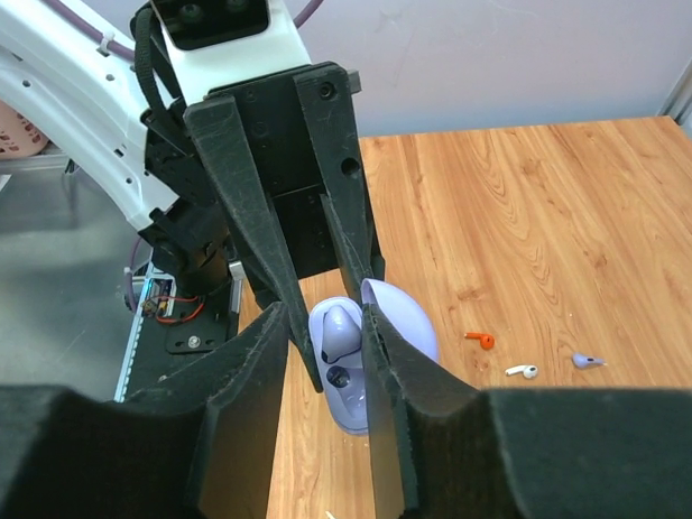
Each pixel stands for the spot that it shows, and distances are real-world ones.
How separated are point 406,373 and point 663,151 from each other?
798 millimetres

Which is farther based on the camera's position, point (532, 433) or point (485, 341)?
point (485, 341)

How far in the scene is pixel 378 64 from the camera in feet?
2.182

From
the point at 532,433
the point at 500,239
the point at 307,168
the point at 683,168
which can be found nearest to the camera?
the point at 532,433

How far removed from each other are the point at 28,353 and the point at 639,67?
0.966 m

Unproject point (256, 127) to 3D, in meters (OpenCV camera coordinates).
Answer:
(-0.039, -0.058, 0.189)

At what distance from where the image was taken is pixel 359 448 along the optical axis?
43.5 centimetres

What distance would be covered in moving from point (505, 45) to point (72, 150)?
601mm

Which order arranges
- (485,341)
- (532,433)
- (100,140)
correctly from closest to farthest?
1. (532,433)
2. (100,140)
3. (485,341)

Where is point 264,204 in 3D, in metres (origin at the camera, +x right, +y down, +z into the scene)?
(-0.033, -0.022, 0.178)

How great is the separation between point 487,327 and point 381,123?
1.335 feet

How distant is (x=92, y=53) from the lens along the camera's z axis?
0.304 m

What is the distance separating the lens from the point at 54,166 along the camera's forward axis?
0.711 meters

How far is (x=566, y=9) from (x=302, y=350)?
0.687 metres

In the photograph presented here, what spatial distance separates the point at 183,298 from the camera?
53.4 centimetres

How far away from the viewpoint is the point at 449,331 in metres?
0.510

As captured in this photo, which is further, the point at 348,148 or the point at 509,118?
the point at 509,118

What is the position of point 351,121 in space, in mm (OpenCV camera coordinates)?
(2, -57, 181)

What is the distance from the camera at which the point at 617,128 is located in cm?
72.5

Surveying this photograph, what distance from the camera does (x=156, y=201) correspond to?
0.418 m

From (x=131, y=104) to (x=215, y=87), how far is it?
0.158 metres

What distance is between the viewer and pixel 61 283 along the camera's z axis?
1.861ft
